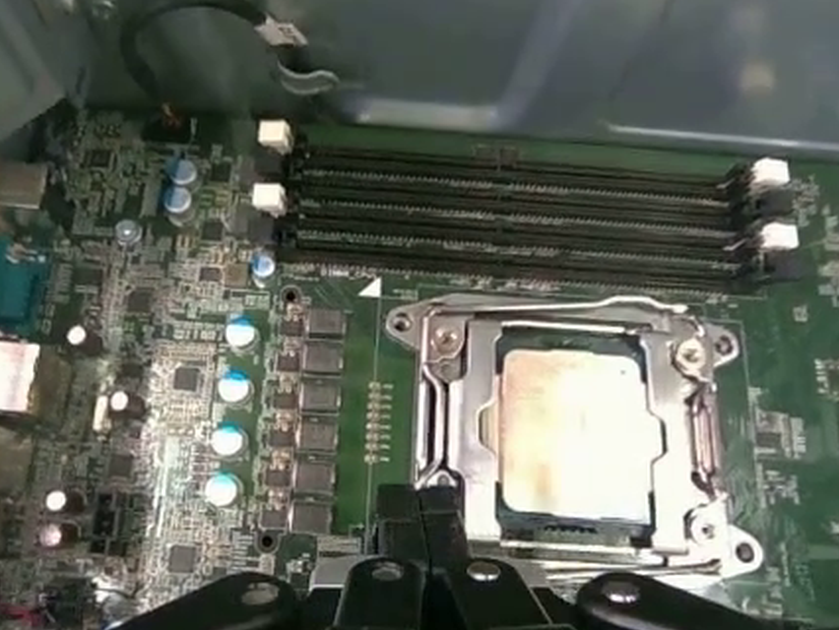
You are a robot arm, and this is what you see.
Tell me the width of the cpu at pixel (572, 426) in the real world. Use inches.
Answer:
1.8 in
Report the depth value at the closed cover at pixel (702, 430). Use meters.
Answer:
0.212 m
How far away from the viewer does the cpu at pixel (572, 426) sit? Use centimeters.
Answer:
20.9 cm
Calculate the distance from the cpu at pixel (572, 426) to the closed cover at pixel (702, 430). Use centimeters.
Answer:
3.7 cm
